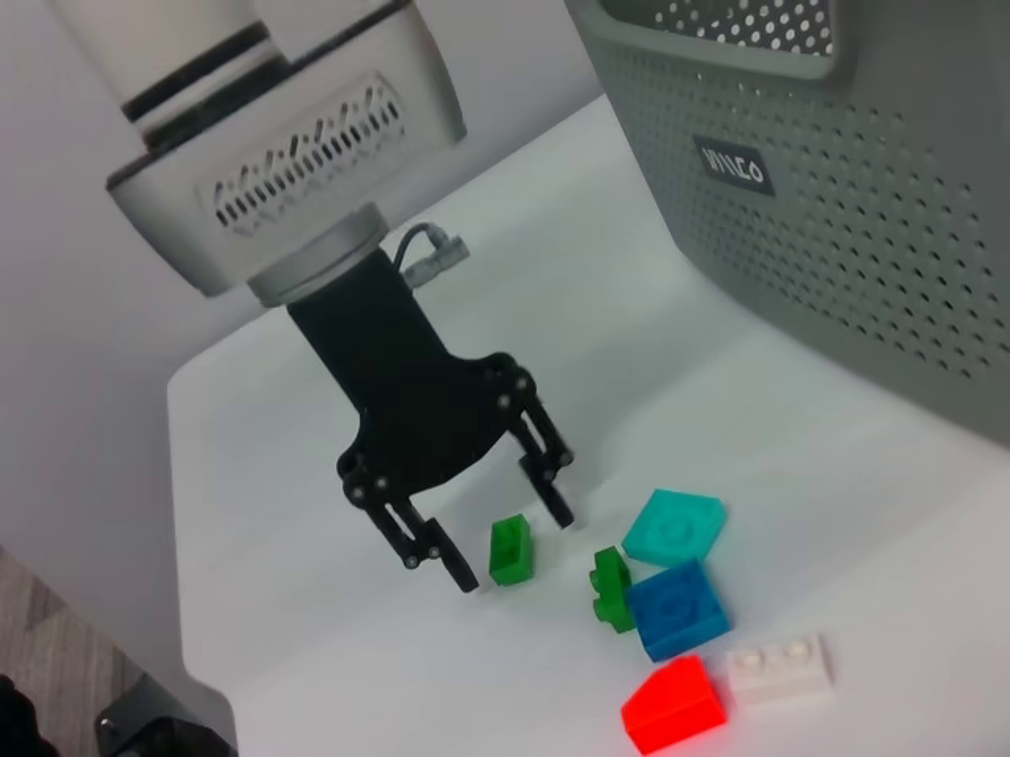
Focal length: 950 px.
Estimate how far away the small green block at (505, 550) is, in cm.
44.0
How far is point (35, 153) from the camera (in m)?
0.719
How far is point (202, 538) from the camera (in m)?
0.583
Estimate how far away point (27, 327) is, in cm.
77.2
